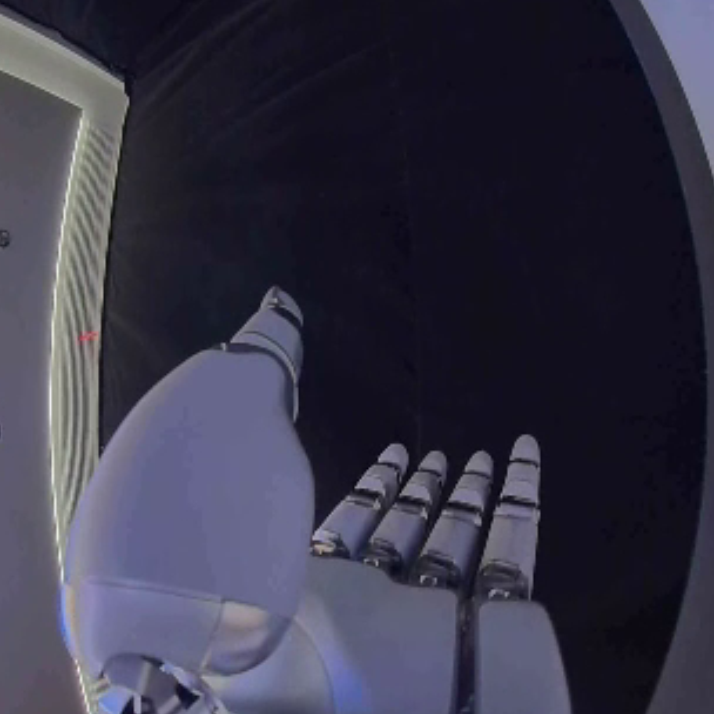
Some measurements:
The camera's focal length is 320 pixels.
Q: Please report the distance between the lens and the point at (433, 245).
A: 0.573 m.
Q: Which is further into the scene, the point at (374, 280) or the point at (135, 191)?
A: The point at (135, 191).
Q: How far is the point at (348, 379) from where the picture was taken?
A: 0.620 m.
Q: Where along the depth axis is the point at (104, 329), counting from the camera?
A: 1.037 m.
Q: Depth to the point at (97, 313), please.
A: 1.045 m.
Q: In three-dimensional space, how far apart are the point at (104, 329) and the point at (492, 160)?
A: 1.391 m.
